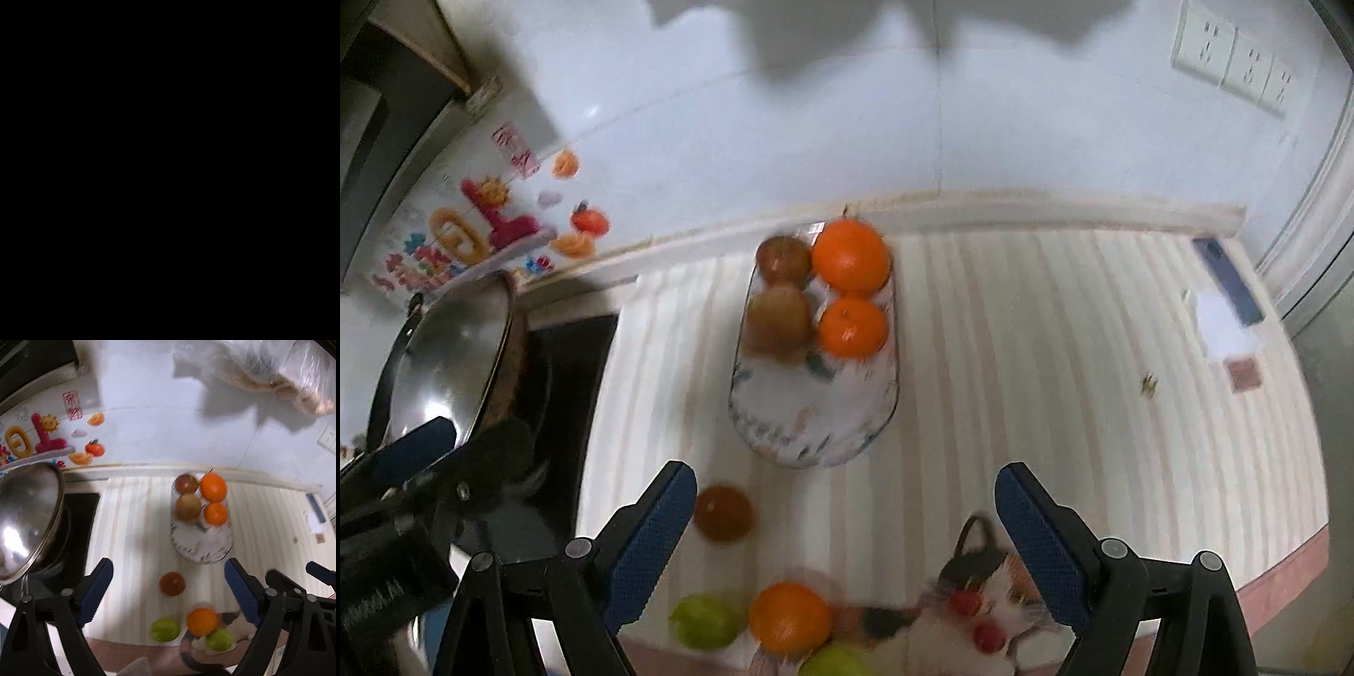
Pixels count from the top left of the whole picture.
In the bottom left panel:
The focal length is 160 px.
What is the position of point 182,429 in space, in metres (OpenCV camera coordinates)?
(0.036, -0.200, 0.364)

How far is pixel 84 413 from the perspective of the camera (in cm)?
29.8

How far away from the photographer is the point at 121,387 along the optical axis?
0.843 feet

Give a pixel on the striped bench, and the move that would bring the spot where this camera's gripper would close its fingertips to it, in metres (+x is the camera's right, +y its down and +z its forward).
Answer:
[131, 536], offset (-0.093, 0.032, 0.259)

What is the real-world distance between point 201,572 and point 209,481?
233 millimetres

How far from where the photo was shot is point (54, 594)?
0.278m

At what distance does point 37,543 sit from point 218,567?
0.396 meters

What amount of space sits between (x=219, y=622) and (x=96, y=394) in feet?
1.939

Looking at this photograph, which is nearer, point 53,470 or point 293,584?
point 293,584

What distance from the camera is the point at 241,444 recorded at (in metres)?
0.395

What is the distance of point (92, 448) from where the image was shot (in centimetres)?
39.8

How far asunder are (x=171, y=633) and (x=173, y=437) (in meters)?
0.453

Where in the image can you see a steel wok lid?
(17, 518)

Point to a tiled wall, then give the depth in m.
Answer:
[167, 425], 0.353 m

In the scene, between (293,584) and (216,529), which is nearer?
(293,584)

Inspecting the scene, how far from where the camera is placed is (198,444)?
0.405 meters

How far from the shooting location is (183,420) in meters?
0.340

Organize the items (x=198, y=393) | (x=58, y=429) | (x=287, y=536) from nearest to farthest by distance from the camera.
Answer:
(x=198, y=393) → (x=58, y=429) → (x=287, y=536)

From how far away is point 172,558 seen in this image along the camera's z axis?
0.364m

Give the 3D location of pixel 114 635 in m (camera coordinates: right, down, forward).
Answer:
(-0.120, 0.284, 0.253)

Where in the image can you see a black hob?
(81, 526)
